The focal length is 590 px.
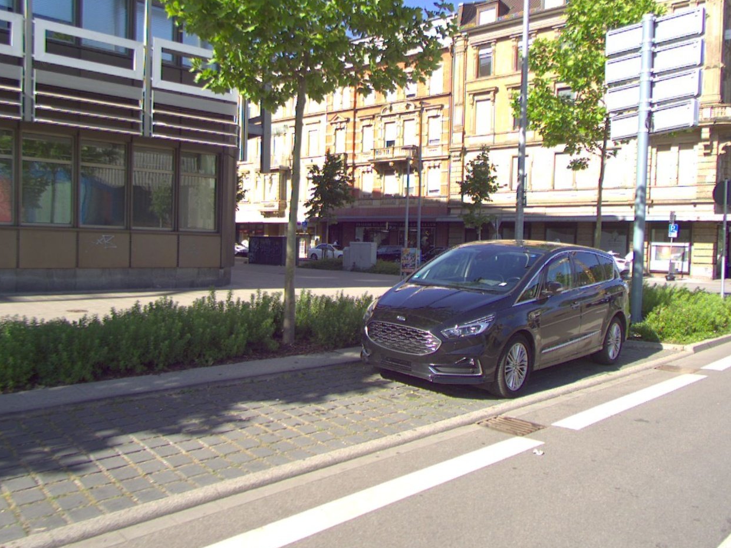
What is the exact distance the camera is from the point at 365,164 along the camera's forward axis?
47.4 metres

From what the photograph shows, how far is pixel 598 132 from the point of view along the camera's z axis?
15628 millimetres

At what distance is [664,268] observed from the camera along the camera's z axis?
3512cm

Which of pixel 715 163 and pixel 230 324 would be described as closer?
pixel 230 324

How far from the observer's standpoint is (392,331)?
255 inches

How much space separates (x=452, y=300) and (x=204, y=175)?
1103 centimetres

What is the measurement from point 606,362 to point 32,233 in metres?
11.7

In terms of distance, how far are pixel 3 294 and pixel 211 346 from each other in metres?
7.47

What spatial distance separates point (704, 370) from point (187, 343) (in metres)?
6.87

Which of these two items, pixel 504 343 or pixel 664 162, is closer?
pixel 504 343

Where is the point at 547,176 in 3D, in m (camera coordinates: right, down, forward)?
(11.71, -6.14, 38.98)

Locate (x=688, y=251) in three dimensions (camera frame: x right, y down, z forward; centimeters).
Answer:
(1799, -124, 3441)

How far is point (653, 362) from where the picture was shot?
28.8ft

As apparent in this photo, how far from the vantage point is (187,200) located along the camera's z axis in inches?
591

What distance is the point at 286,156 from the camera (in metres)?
52.2

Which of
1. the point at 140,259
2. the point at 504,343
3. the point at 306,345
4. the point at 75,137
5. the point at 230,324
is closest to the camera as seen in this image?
the point at 504,343

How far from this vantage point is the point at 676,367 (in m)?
8.58

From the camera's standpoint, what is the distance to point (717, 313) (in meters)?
11.4

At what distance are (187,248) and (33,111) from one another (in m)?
4.82

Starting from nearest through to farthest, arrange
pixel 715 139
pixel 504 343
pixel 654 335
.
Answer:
1. pixel 504 343
2. pixel 654 335
3. pixel 715 139

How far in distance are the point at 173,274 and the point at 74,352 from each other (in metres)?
9.32

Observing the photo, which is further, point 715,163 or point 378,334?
point 715,163

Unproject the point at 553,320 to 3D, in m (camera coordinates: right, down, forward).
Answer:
(2.12, 0.50, 6.88)
